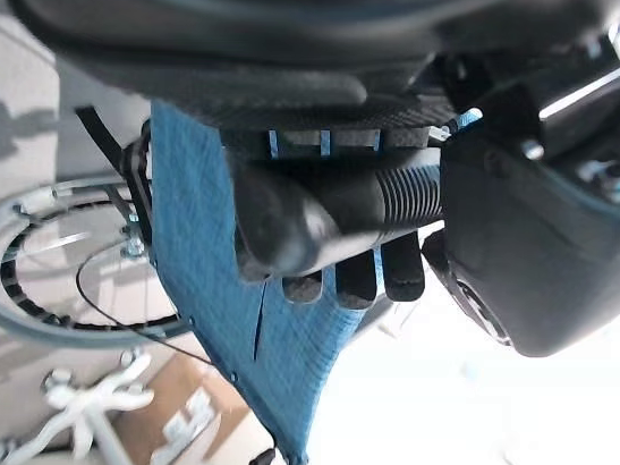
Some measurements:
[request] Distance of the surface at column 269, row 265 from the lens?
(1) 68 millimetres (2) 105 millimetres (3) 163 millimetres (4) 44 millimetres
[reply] (2)
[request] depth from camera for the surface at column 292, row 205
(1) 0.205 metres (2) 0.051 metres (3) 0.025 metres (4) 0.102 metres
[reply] (4)
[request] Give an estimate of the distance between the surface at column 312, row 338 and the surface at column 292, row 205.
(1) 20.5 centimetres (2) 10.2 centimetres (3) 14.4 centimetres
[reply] (1)
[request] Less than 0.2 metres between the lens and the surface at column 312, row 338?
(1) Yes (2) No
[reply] (2)
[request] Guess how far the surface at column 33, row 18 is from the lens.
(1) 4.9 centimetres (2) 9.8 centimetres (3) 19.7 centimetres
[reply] (1)
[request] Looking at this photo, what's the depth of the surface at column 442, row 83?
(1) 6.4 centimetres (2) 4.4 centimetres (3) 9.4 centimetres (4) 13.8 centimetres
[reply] (1)
